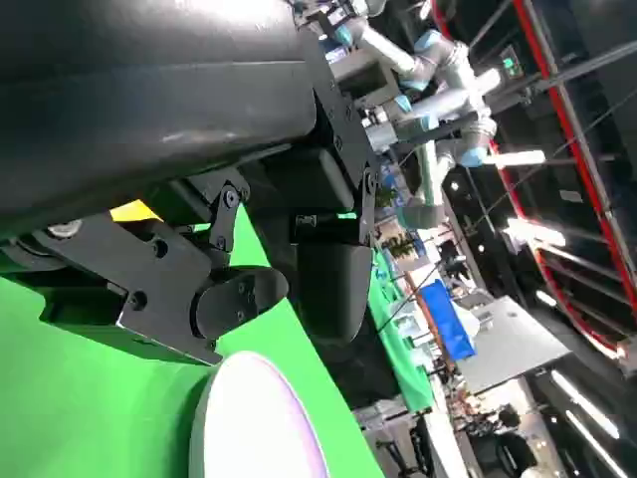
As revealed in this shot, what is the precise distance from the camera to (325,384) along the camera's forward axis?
0.586 m

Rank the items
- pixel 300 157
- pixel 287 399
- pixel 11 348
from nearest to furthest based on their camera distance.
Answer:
pixel 300 157 → pixel 11 348 → pixel 287 399

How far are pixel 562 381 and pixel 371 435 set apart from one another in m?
3.460

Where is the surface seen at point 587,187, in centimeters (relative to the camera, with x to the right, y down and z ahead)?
(294.8, -59.1, 433.8)

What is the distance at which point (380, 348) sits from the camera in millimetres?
1046

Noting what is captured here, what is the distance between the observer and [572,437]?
5.227 metres

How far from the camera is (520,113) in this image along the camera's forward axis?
5.332 metres

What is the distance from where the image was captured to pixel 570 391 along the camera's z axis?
5.241 meters

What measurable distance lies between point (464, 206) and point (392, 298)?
5169 millimetres

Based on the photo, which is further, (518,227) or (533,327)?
(518,227)

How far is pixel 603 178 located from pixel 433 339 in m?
4.084

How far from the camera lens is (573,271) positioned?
5479mm

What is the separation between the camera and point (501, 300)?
177.0 cm

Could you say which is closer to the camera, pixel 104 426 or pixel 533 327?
pixel 104 426

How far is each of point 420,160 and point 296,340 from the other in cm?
131.2

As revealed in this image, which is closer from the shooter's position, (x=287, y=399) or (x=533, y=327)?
(x=287, y=399)

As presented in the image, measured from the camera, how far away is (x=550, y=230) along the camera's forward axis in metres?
5.603

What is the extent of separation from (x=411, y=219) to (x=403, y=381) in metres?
0.886

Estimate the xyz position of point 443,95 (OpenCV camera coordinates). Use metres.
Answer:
(0.531, -0.649, 1.738)

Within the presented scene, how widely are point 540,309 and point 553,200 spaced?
177.1cm

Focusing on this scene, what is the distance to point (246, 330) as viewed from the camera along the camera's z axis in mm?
416

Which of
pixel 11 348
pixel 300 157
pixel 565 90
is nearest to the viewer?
pixel 300 157

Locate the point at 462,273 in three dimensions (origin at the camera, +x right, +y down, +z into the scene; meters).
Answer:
(2.153, 0.516, 6.103)
